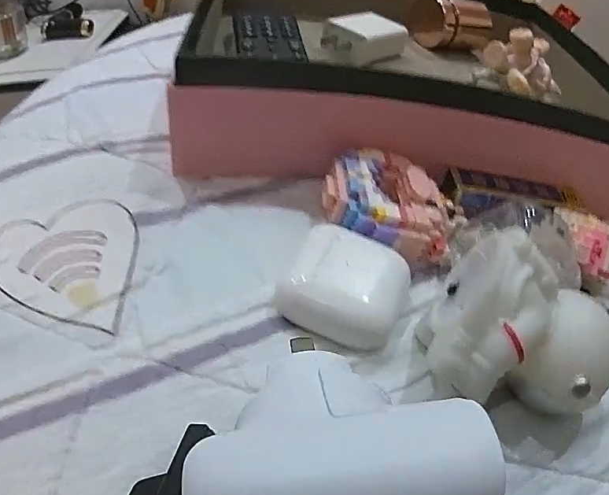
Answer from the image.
Which of these two is further from the camera: point <528, 83>, point <603, 275>? Point <528, 83>
Which lies at a shorter distance from the camera: point <553, 140> or point <415, 421>? Point <415, 421>
What's the camera depth reading for point <119, 380>? Give it in millimeters. 141 mm
What's the z-distance of point <363, 288> from the camera? Give it in millimeters. 161 mm
I want to know how far point <86, 241> is from the camera. Give it in millimeters. 179 mm
